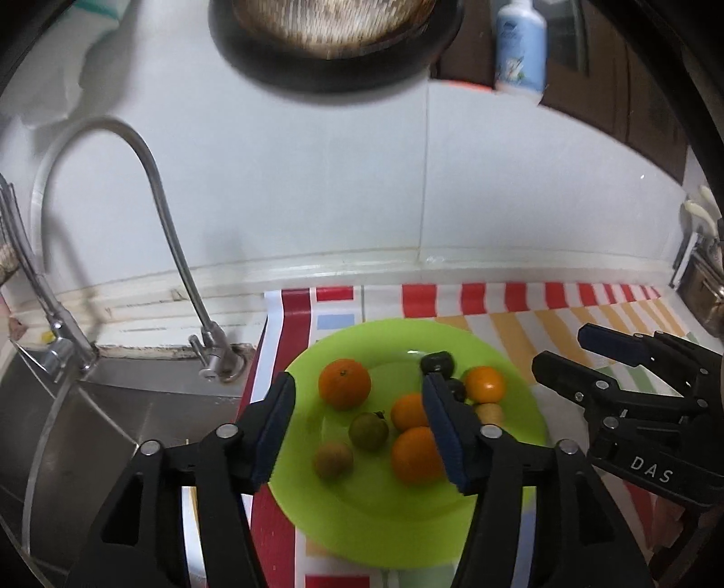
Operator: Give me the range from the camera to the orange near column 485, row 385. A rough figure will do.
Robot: Around 19 cm.
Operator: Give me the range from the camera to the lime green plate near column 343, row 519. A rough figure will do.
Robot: Around 14 cm.
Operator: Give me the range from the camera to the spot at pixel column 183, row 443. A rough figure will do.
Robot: Around 20 cm.
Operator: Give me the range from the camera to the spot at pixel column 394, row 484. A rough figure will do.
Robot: Around 16 cm.
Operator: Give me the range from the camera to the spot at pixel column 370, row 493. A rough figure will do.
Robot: Around 16 cm.
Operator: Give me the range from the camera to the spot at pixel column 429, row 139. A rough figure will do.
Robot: Around 23 cm.
